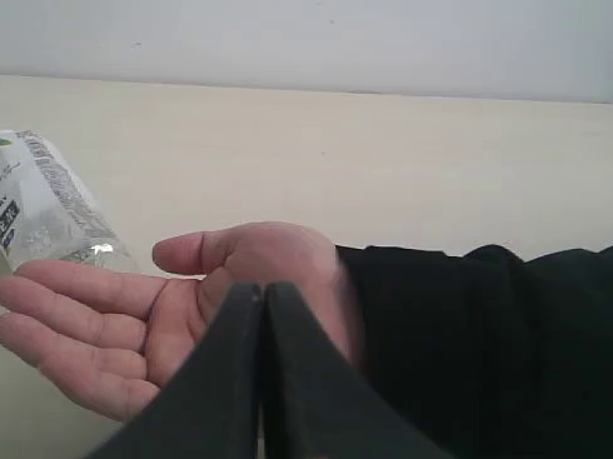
fingers to the black sleeve at pixel [512, 343] forward along the tool axis (cm): 8.3
the black sleeve at pixel [512, 343] height off gripper centerline, wrist view (cm; count down as positive): +6.9
sideways offset of the black sleeve at pixel [512, 343] from fingertips (cm; count left as positive): -9.2
